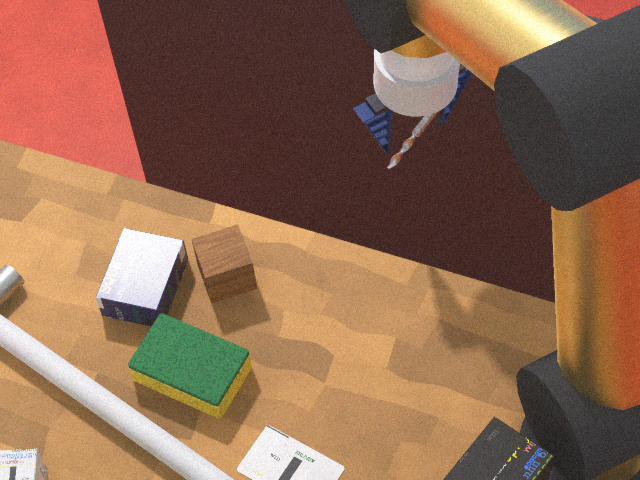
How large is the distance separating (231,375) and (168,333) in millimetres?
78

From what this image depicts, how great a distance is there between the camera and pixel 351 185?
189.6 cm

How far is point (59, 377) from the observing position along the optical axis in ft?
4.65

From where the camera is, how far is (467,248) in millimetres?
1915

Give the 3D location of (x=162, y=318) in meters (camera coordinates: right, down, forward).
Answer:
(-0.151, 0.075, 1.436)

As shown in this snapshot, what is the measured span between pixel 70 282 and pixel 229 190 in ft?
1.78

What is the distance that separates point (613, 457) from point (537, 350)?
0.23 meters

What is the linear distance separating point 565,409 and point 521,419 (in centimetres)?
20.2

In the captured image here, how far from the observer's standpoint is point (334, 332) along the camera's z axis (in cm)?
145.4

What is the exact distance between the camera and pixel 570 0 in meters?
2.48

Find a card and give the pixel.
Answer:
(286, 460)

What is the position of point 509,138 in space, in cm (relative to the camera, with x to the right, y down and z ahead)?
(13.2, -7.1, 104.5)

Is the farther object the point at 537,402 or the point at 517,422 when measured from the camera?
the point at 517,422

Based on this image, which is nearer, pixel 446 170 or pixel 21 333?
pixel 21 333

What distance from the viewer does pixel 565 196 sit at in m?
0.99

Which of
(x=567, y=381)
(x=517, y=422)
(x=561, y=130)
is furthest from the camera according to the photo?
(x=517, y=422)

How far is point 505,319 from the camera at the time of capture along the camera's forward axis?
1.45 meters

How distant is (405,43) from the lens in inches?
48.38
